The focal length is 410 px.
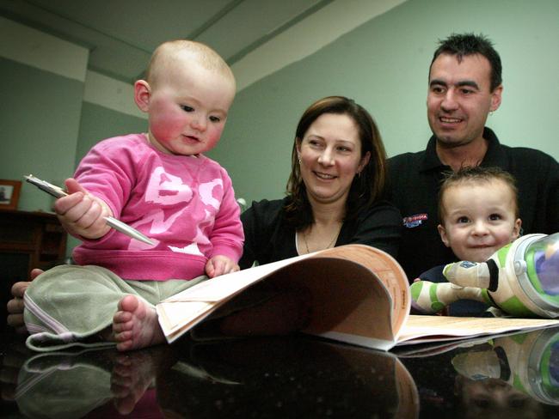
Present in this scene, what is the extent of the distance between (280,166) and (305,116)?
1.76 metres

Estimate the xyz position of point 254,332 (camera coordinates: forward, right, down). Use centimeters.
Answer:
(54, -3, 16)

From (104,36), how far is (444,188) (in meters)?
3.30

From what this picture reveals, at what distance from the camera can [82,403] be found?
27cm

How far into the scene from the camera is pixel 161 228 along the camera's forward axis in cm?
71

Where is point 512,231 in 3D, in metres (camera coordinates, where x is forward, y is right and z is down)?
(1.11, 0.63, 0.06)

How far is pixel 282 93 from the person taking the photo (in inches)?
125

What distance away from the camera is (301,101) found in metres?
3.01

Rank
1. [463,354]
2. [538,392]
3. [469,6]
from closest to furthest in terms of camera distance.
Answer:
[538,392]
[463,354]
[469,6]

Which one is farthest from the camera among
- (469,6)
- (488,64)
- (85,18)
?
(85,18)

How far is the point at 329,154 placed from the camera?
125cm

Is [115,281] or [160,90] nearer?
[115,281]

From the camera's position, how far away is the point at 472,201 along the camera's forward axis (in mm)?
1102

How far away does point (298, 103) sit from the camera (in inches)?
120

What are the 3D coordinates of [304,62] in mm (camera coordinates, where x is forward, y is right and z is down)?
(3004, 179, -1077)

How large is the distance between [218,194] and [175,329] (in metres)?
0.50

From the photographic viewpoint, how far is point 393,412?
25 cm

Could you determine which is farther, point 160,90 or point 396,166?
point 396,166

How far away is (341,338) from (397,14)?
235 cm

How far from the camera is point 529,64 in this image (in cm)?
182

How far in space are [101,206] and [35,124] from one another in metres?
3.68

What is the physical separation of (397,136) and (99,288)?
2.04 m

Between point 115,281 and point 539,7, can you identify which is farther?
point 539,7
